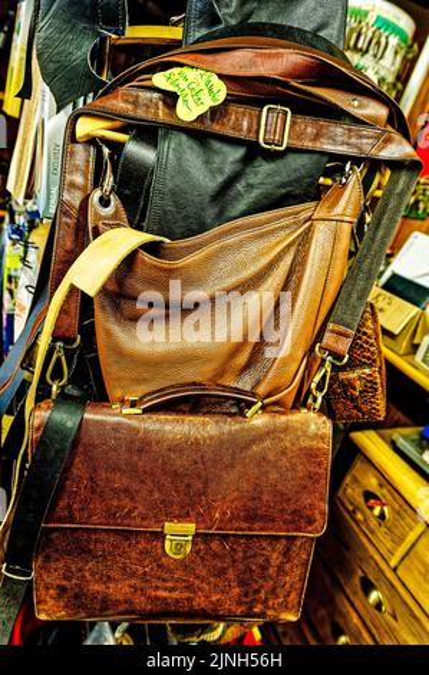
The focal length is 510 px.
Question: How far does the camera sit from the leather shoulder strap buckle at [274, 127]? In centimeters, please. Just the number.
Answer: 62.4

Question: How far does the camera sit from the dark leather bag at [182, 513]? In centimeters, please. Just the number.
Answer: 65.0

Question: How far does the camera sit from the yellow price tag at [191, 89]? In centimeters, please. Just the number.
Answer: 59.7

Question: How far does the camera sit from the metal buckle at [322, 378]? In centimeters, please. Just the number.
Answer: 75.9

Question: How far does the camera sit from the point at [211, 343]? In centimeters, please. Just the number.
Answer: 66.6

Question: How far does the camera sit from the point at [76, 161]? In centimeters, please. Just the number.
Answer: 61.6

